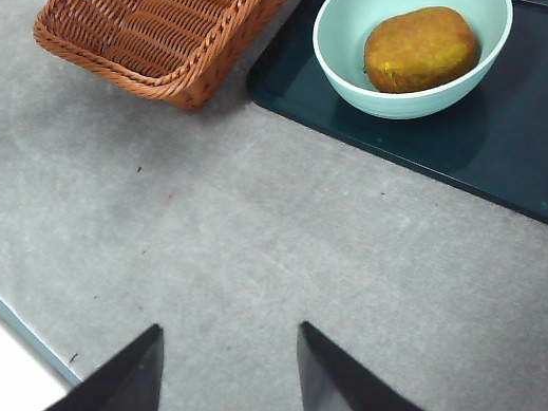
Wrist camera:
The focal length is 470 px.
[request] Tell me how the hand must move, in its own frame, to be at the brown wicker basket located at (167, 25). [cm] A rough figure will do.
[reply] 6 cm left, 8 cm up, 39 cm forward
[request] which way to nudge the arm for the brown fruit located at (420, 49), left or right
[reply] right
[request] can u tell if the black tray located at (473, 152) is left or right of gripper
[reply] right
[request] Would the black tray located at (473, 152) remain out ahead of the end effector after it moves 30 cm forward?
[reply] nope
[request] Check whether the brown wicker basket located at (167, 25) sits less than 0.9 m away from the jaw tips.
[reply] yep
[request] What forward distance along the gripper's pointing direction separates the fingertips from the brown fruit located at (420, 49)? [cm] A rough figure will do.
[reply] 22 cm
